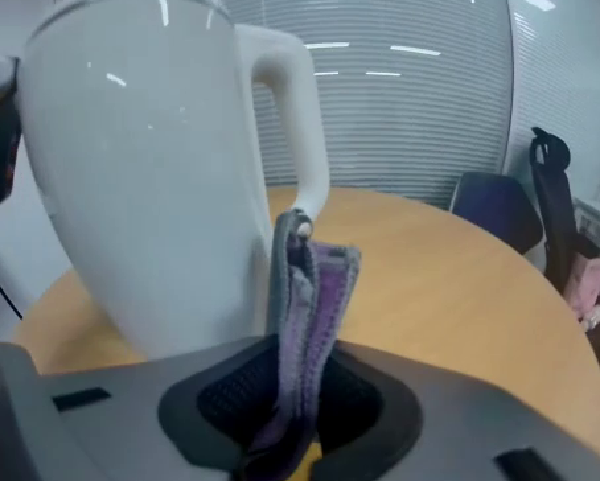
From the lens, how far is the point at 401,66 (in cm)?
47.6

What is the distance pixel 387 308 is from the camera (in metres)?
0.229

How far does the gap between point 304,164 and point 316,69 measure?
23.63 inches

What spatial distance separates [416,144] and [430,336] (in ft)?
2.169

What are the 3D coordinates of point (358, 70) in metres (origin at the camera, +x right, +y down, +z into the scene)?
(0.189, -0.539, 0.504)

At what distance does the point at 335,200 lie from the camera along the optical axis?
22.95 inches

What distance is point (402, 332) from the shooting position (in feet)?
0.648

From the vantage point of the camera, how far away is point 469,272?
0.856 ft

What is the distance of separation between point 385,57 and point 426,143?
0.321 meters

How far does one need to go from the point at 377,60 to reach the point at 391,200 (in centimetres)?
46.1

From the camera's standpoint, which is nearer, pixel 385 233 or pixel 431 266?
pixel 431 266

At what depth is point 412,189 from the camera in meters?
0.684

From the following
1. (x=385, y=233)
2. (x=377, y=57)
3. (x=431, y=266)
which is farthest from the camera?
(x=377, y=57)

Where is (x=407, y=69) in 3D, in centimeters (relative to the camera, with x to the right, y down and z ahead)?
(35.1, -55.2, 47.7)

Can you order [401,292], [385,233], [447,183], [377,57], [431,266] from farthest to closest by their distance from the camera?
[447,183]
[377,57]
[385,233]
[431,266]
[401,292]

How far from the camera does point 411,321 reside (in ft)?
0.680

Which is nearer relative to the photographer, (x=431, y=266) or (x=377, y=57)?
(x=431, y=266)

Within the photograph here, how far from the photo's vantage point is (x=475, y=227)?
0.384 m

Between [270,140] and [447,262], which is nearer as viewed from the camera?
[447,262]

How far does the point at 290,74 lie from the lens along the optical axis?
0.365 feet

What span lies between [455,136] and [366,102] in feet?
1.151

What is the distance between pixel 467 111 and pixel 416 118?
0.684ft

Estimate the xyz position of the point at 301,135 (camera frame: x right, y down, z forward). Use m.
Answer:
(0.002, -0.083, 0.147)
